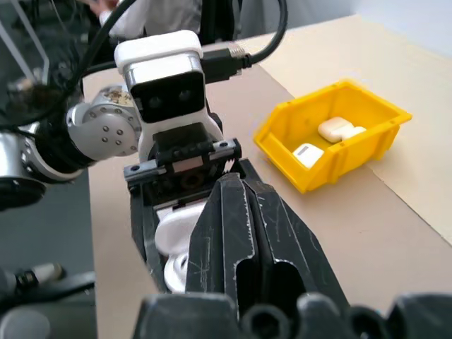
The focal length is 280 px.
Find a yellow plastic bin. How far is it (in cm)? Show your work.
Location: (292, 123)
Opposite edges: (272, 161), (386, 101)
Span in pixels = sqrt((386 - 272)^2 + (161 - 101)^2) = 129 px
Physical span: about 18.2 cm
Depth = focal length * physical span / span in pixels = 280 * 18.2 / 129 = 39.5 cm
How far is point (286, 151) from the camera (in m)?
0.368
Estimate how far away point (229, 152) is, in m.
0.168
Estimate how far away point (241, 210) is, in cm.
6.9
